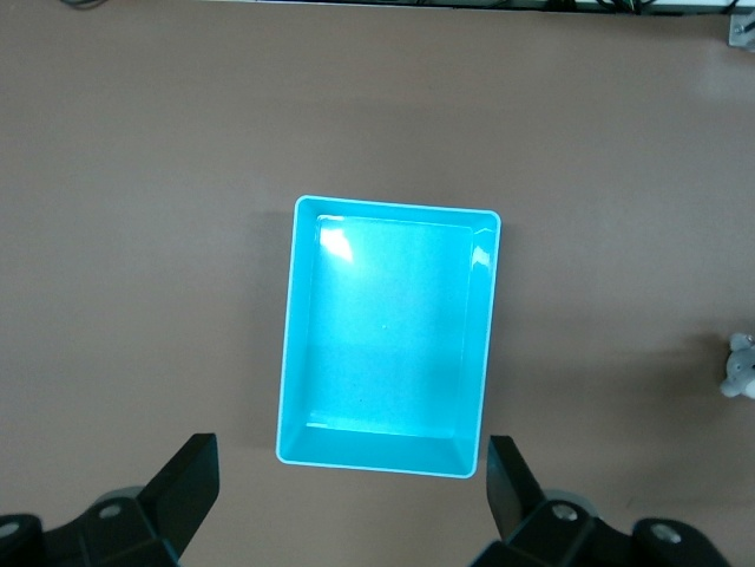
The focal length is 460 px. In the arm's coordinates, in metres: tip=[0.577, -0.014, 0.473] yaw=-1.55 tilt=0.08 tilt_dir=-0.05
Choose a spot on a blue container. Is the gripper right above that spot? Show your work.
Blue container: pixel (287, 354)
Where the gripper would land: (372, 330)
Gap right in the picture: about -0.101 m
Gap up in the picture: about -0.019 m
Picture right, in the arm's axes = (cos(yaw), sin(yaw)) = (cos(-1.55), sin(-1.55)) = (0.021, -1.000)
Picture up, in the arm's axes = (-sin(yaw), cos(yaw)) = (1.000, 0.021)
Move = gap right * picture right + gap up * picture up = -0.101 * (0.021, -1.000) + (-0.019) * (1.000, 0.021) = (-0.021, 0.101) m
Target = tip + move = (0.577, -0.014) + (-0.021, 0.101) = (0.556, 0.087) m
Length of the move = sqrt((-0.021)^2 + 0.101^2) = 0.103 m
Lined up (within 0.02 m)? 0.103 >= 0.02, so no
